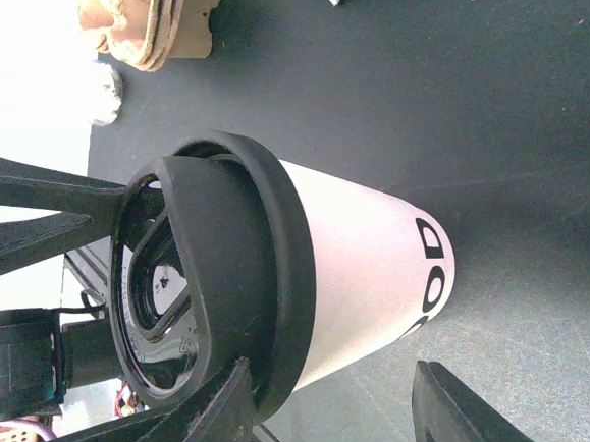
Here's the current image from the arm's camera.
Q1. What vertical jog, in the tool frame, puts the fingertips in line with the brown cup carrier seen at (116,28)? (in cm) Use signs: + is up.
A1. 9.0

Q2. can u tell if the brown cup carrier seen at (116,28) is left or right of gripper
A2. left

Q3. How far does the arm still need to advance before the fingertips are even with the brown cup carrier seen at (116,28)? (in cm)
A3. 30.4

